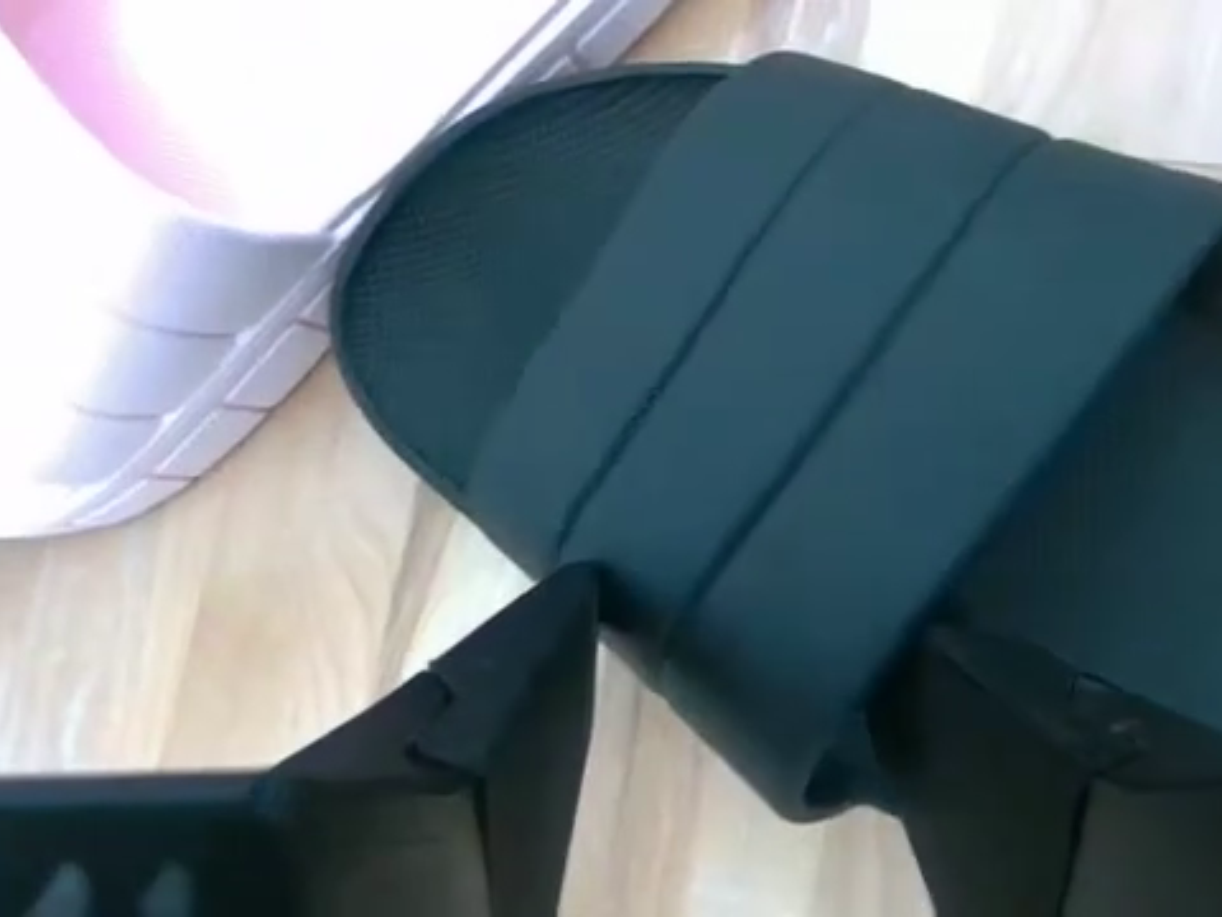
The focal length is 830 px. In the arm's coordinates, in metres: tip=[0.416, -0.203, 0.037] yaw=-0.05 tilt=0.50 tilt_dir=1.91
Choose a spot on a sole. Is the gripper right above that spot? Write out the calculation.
Sole: at (739, 701)
Where the gripper would land: (729, 610)
Error right in the image ≈ 0.001 m
Error up in the image ≈ -0.010 m
Image right, in the arm's axes = (cos(yaw), sin(yaw)) = (cos(-0.05), sin(-0.05)) = (0.999, -0.050)
Image up, in the arm's axes = (-sin(yaw), cos(yaw)) = (0.050, 0.999)
Move = error right × image right + error up × image up = 0.001 × (0.999, -0.050) + (-0.010) × (0.050, 0.999) = (0.000, -0.010) m
Goal = tip + move = (0.416, -0.203) + (0.000, -0.010) = (0.416, -0.213) m
Distance to move = √(0.000² + (-0.010)²) = 0.010 m
Lined up (within 0.02 m)? 0.010 < 0.02, so yes
